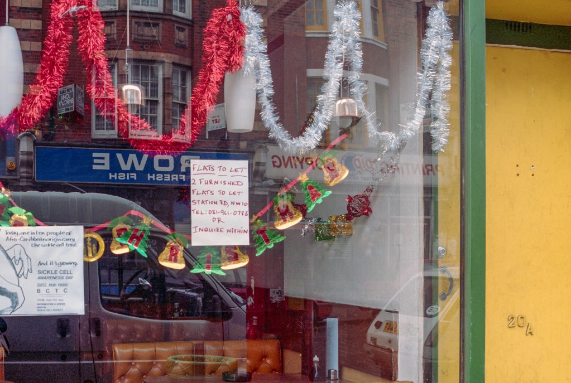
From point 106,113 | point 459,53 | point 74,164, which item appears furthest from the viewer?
point 74,164

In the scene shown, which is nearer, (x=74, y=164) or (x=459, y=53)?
(x=459, y=53)

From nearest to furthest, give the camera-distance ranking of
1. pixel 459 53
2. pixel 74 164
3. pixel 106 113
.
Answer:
pixel 459 53
pixel 106 113
pixel 74 164

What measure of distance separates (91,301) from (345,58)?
3.53 metres

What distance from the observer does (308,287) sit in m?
5.88

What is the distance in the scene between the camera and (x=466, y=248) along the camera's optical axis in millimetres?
4114

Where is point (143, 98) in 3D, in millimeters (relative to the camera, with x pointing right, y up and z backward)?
(-1005, 654, -4984)

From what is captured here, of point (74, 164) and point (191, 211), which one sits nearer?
point (191, 211)

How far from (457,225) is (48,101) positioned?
273 cm

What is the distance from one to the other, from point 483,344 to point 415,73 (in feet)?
5.71

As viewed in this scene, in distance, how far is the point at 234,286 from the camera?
20.0 feet

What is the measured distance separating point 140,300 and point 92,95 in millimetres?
2781

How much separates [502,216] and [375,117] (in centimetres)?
105

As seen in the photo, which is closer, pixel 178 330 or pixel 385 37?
pixel 385 37

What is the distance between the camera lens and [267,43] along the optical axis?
4648 millimetres

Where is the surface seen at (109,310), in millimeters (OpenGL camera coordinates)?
(-1719, -1162, -6858)

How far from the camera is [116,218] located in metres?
5.41

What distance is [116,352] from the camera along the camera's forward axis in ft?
18.8

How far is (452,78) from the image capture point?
436 cm

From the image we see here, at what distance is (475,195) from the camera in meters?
4.13

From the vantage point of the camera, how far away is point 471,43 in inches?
165

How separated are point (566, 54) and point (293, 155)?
1971 mm

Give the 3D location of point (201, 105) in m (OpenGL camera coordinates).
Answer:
(-0.59, 0.60, -4.94)
